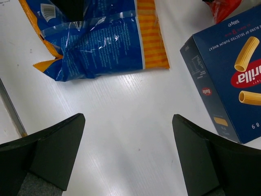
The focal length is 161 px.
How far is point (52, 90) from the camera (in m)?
0.33
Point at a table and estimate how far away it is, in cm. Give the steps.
Location: (122, 122)
Edge pixels: (10, 98), (200, 98)
Apparent span = 200 - 10 = 190 px
True span: about 39.5 cm
Distance = focal length * true span / apparent span = 161 * 39.5 / 190 = 33.5 cm
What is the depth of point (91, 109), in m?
0.33
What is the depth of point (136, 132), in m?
0.33
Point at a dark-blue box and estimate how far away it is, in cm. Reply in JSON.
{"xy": [222, 77], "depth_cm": 25.4}
